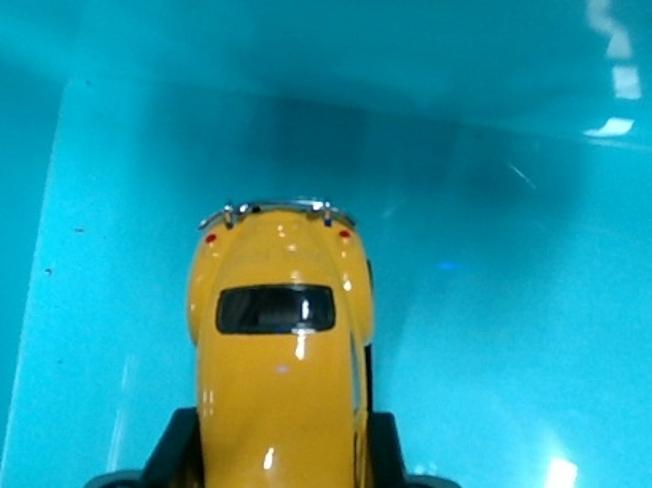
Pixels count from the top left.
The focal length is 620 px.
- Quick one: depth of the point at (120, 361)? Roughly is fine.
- Maybe 22 cm.
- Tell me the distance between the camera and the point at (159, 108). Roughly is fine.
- About 22 cm.
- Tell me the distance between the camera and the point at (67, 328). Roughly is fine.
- The depth is 22 cm.
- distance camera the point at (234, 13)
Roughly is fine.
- 15 cm from the camera.
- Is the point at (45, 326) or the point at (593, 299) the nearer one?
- I'd say the point at (593, 299).
